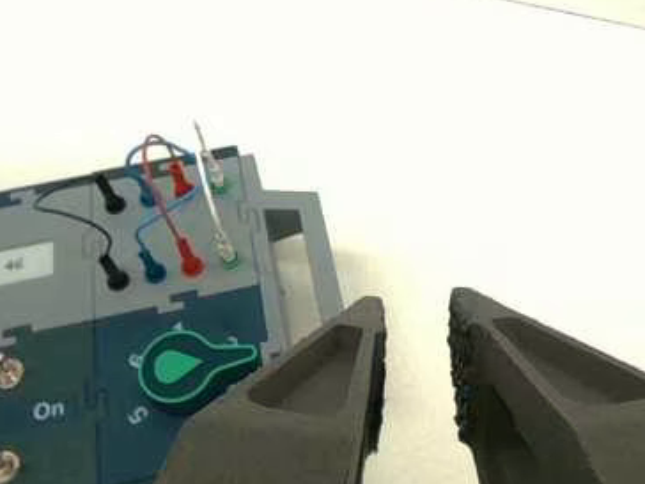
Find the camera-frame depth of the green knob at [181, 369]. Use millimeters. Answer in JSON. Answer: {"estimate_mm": 422}
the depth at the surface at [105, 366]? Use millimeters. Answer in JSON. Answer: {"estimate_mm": 449}
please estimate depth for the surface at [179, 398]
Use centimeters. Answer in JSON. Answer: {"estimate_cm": 41.4}
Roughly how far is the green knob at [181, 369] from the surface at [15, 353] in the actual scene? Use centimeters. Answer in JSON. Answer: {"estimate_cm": 11.0}
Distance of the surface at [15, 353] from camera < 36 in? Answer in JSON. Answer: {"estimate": true}
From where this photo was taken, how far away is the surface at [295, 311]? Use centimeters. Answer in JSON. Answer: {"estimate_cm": 54.4}
